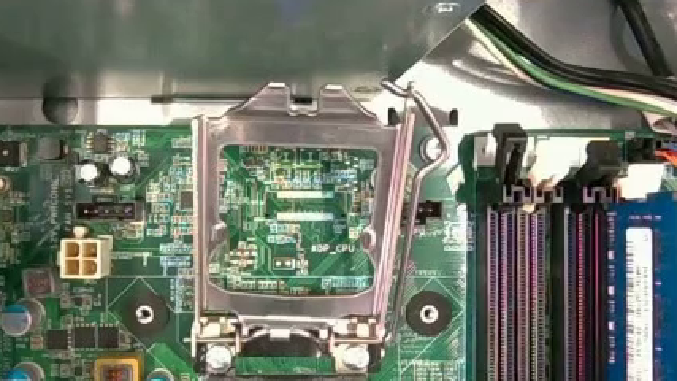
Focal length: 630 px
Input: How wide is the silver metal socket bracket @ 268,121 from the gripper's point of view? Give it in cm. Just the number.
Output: 4.7
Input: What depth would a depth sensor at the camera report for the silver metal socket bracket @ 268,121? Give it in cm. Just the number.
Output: 13.7
